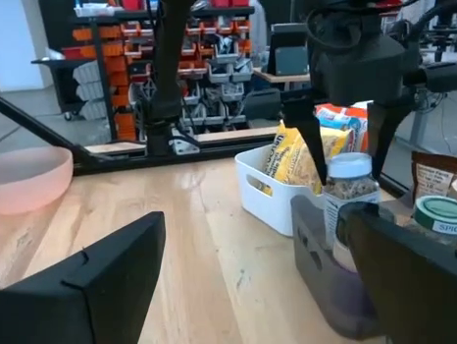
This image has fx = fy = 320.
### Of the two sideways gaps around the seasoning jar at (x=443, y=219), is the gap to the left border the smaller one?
no

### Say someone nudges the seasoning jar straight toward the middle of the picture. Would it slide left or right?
left

